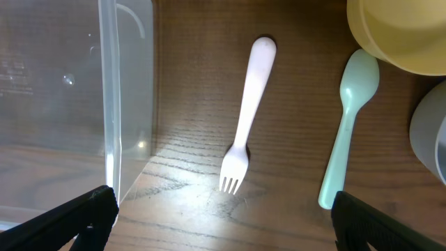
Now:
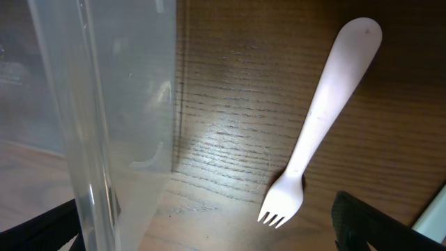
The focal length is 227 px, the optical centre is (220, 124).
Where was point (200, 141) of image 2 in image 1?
[172, 127]
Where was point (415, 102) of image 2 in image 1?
[305, 87]
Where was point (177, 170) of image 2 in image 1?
[155, 154]
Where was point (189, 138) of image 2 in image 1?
[164, 126]
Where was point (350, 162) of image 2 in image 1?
[276, 132]
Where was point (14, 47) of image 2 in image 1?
[31, 66]
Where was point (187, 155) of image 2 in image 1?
[163, 140]
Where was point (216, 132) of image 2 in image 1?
[183, 119]
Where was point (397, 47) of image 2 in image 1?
[287, 54]
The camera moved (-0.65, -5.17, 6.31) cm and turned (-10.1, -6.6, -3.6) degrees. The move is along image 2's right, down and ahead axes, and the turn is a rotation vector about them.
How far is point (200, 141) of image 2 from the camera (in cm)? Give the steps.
Same point in image 1: (172, 127)
Lens distortion: small
Without the rotation = (172, 127) rotated by (10.1, 6.6, 3.6) degrees = (200, 85)
Shift in y = 85 − 141 = -56 px
Pixels from centre = 85 − 124 = -39 px
Depth = (focal length × move down − pixels from centre × move ahead) / shift = (227 × (-5.17) − (-39) × 6.31) / (-56) = (-1173.59 − (-246.09)) / (-56) = -927.5 / (-56) = 16.6 cm
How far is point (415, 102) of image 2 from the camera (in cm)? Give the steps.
Same point in image 1: (305, 87)
Lens distortion: small
Without the rotation = (305, 87) rotated by (10.1, 6.6, 3.6) degrees = (345, 48)
Shift in x = 345 − 415 = -70 px
Pixels from centre = 345 − 220 = 125 px
Depth = (focal length × move right − pixels from centre × move ahead) / shift = (227 × (-0.65) − 125 × 6.31) / (-70) = (-147.55 − 788.75) / (-70) = -936.3 / (-70) = 13.4 cm
